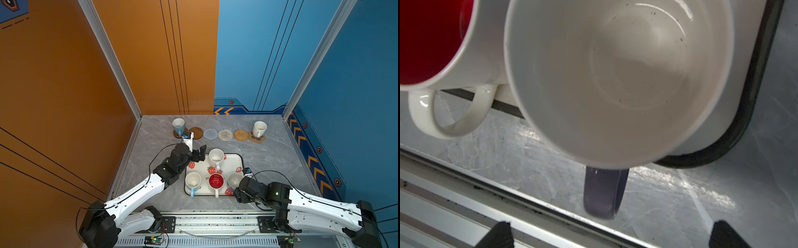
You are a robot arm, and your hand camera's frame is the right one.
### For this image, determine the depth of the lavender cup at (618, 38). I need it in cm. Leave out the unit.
17.4

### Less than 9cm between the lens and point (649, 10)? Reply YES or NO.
NO

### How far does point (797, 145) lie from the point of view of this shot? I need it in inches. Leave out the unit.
6.2

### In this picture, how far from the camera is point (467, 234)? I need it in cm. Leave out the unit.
24.6

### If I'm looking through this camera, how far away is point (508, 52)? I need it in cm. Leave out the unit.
10.2

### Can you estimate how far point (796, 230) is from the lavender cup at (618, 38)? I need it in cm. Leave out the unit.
16.6

